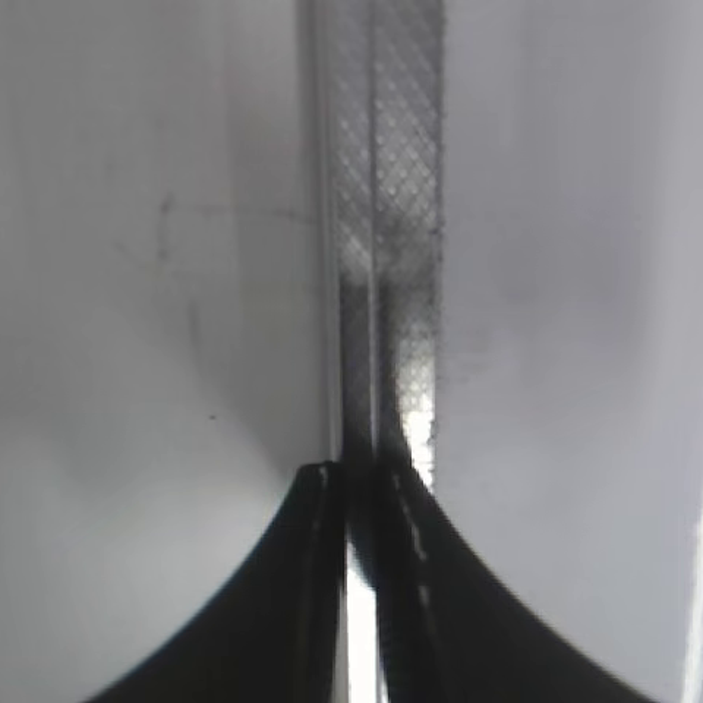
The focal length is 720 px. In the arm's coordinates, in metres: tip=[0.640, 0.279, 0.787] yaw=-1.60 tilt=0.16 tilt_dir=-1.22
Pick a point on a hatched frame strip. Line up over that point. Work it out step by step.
Hatched frame strip: pixel (384, 192)
Going straight down, the gripper lands at: (342, 504)
Error right in the picture ~ 0.005 m
Error up in the picture ~ 0.054 m
Picture right, in the arm's axes = (cos(yaw), sin(yaw)) = (cos(-1.60), sin(-1.60)) = (-0.029, -1.000)
Picture up, in the arm's axes = (-sin(yaw), cos(yaw)) = (1.000, -0.029)
Move = error right * picture right + error up * picture up = 0.005 * (-0.029, -1.000) + 0.054 * (1.000, -0.029) = (0.054, -0.007) m
Goal = tip + move = (0.640, 0.279) + (0.054, -0.007) = (0.694, 0.272) m
Distance to move = sqrt(0.054**2 + (-0.007)**2) = 0.054 m
Lined up to begin with (within 0.02 m)? 0.054 >= 0.02, so no
